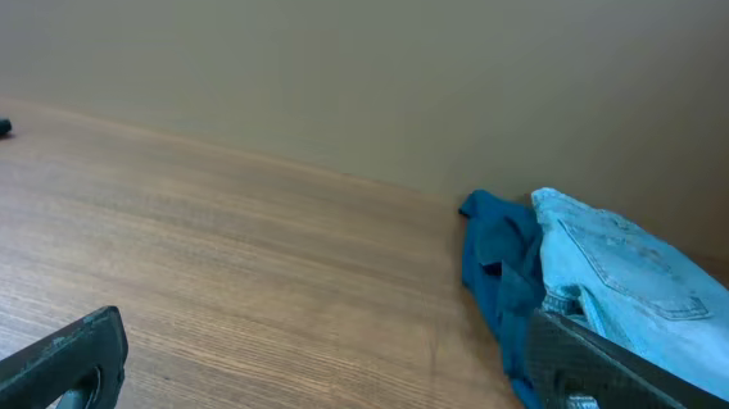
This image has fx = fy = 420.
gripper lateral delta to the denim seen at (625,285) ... right 282 mm
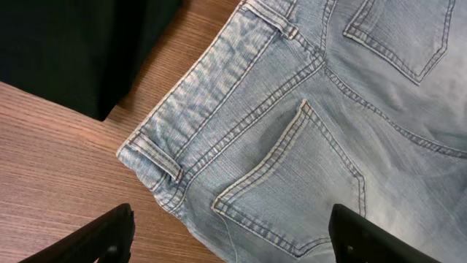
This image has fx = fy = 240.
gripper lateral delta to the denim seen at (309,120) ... right 74 mm
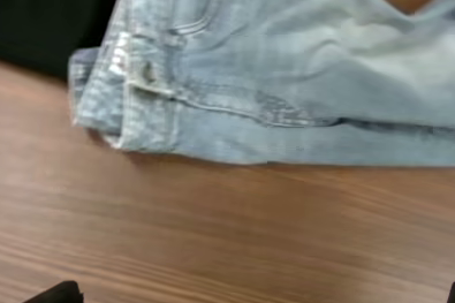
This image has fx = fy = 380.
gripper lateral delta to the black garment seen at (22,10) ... left 222 mm
